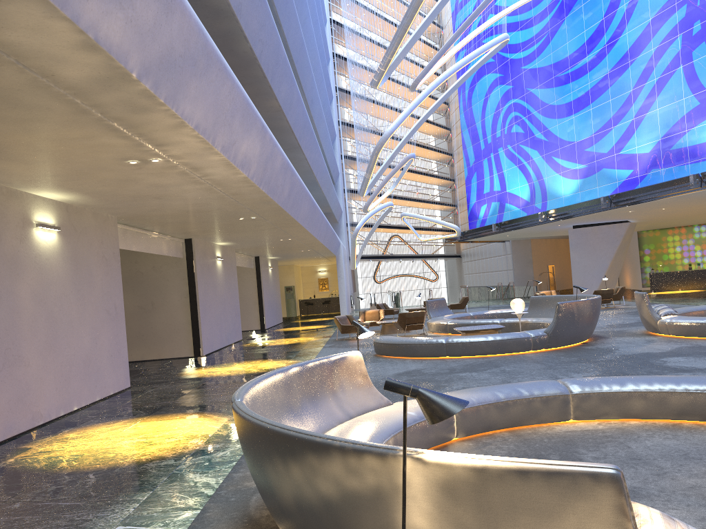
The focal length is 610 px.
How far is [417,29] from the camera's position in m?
21.6

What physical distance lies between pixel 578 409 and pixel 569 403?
11cm

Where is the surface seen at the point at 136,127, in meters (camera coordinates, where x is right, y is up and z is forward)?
(-2.20, 1.61, 6.21)

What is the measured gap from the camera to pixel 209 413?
883 centimetres

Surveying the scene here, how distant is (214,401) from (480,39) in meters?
36.2

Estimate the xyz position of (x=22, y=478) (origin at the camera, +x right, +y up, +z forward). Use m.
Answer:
(-3.34, -1.95, 6.17)

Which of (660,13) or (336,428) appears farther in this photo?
(660,13)

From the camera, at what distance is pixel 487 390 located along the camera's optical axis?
21.5ft

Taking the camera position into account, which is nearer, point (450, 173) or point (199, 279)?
point (199, 279)

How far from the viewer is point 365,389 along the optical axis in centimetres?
622

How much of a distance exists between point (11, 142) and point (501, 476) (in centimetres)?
629

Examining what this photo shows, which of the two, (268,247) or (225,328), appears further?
(268,247)

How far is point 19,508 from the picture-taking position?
5.22 m

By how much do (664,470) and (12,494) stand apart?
18.7ft

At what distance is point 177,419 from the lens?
8.56 meters

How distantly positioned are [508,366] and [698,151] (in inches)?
715

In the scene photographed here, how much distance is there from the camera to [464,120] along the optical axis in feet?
140

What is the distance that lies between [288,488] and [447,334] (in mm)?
15561

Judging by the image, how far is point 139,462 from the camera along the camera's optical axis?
6420 millimetres

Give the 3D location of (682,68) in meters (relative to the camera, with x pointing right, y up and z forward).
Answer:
(13.12, 8.65, 24.35)

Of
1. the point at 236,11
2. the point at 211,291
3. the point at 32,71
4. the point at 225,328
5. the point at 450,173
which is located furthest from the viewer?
the point at 450,173

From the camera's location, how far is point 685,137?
2446 centimetres

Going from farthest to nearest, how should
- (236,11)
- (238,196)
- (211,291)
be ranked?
(211,291)
(238,196)
(236,11)
